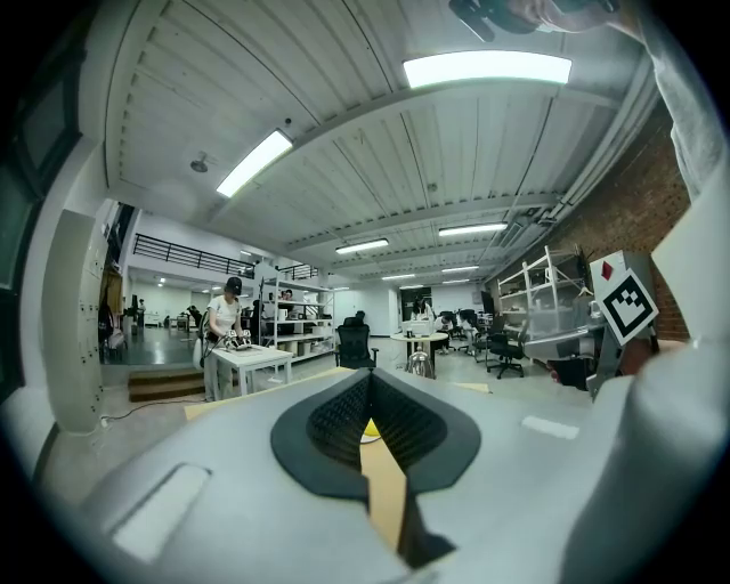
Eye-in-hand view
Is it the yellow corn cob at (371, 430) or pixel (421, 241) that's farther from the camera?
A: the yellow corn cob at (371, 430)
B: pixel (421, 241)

B: pixel (421, 241)

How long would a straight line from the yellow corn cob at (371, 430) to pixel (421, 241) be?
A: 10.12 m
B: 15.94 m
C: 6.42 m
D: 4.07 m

D: 4.07 m

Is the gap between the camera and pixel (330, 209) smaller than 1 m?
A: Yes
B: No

B: No

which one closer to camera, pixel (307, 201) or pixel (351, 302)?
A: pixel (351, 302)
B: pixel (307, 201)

B: pixel (307, 201)

